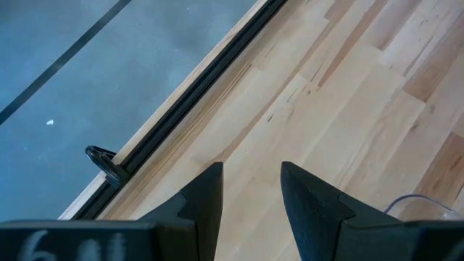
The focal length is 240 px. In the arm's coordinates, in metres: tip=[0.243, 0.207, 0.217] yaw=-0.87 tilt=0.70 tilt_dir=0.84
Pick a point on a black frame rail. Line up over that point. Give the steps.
Black frame rail: at (119, 172)
Going straight down, the gripper lands at: (261, 202)
Gap right in the picture ≈ -0.194 m
Gap up in the picture ≈ 0.040 m
Picture right, in the arm's axes = (cos(yaw), sin(yaw)) = (cos(-0.87), sin(-0.87)) = (0.645, -0.764)
Picture up, in the arm's axes = (-sin(yaw), cos(yaw)) = (0.764, 0.645)
Move = gap right × picture right + gap up × picture up = -0.194 × (0.645, -0.764) + 0.040 × (0.764, 0.645) = (-0.095, 0.174) m
New position = tip + move = (0.243, 0.207) + (-0.095, 0.174) = (0.148, 0.381) m
Length of the move = √((-0.095)² + 0.174²) = 0.198 m
Lined up to begin with (within 0.02 m)? 0.198 ≥ 0.02, so no
